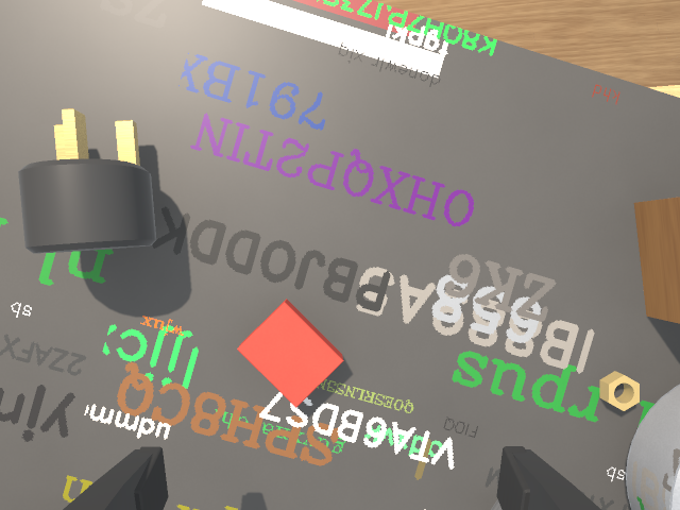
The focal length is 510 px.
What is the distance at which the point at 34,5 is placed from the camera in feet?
0.648

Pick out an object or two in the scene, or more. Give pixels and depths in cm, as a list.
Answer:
- block (291, 353): 19.3 cm
- nut (628, 392): 20.9 cm
- charger (87, 193): 15.9 cm

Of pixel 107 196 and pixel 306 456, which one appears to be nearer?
pixel 107 196

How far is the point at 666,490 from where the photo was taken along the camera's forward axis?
185mm

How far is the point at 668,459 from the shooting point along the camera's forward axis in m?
0.187

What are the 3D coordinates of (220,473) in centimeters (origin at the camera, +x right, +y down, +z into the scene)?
(-4.8, 8.8, 20.5)

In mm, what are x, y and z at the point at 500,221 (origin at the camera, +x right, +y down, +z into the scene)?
(66, -14, 208)

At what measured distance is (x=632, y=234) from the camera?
210mm

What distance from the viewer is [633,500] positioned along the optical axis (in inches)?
8.06

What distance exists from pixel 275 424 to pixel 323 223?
0.274 feet

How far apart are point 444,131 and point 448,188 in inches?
0.91

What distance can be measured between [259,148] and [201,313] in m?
0.070

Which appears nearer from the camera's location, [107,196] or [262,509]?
[107,196]

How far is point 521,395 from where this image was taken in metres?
0.210

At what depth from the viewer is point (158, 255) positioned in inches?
7.96

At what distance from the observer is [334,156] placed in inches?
8.04

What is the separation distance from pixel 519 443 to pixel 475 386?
0.030 m
